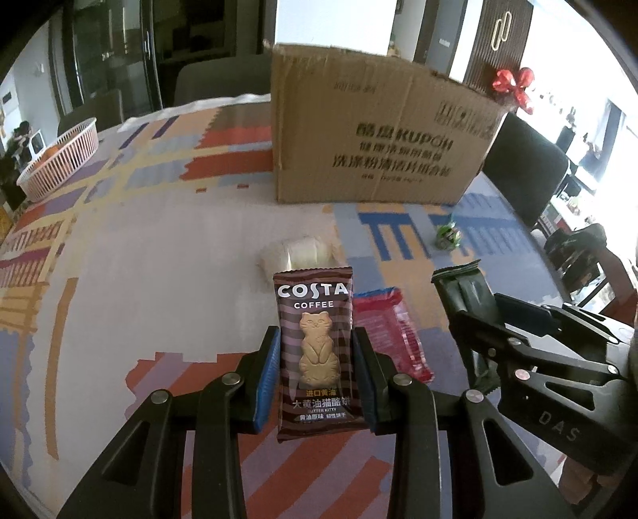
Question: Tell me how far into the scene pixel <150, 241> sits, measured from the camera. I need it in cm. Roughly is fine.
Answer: Estimated at 20 centimeters.

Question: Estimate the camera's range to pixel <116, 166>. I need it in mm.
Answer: I'd estimate 289 millimeters.

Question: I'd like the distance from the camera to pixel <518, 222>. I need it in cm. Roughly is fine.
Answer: 28 centimeters from the camera.

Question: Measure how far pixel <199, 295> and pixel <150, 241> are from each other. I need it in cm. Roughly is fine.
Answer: Looks like 9 centimeters.

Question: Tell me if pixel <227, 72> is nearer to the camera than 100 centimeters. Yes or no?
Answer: yes

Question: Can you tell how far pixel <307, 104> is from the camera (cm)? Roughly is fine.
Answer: 15 centimeters from the camera.

